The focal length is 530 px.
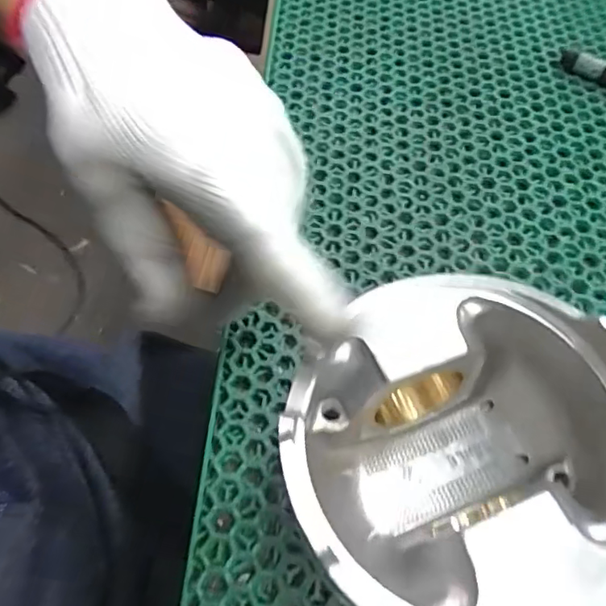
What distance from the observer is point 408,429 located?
219 millimetres

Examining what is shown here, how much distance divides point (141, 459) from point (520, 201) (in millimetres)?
320

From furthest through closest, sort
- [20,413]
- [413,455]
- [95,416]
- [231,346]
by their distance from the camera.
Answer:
[95,416] → [20,413] → [231,346] → [413,455]

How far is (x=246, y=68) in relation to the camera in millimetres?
206

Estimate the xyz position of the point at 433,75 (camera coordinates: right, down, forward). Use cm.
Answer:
(9.3, -16.1, 35.7)

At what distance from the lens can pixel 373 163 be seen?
325 mm

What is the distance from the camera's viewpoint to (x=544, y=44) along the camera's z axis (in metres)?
0.374

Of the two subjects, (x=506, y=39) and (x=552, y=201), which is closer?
(x=552, y=201)

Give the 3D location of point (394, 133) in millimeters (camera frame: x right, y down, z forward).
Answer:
(60, -113, 337)

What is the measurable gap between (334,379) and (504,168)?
8.15 inches

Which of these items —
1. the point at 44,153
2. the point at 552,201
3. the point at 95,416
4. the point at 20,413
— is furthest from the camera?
the point at 44,153

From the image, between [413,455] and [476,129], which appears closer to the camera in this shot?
[413,455]

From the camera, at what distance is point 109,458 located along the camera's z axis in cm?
40.1

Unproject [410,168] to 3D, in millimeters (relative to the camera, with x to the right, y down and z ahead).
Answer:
(68, -86, 323)

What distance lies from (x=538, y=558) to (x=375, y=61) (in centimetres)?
32.4

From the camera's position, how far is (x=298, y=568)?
23.2cm

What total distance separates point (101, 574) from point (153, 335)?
21.3 cm

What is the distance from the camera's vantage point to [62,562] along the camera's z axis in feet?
1.084

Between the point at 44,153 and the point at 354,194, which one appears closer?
the point at 354,194

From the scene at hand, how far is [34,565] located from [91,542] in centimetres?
5.6

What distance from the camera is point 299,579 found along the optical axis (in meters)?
0.230

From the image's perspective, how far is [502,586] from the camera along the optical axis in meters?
0.151

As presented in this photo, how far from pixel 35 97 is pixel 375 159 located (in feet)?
2.872
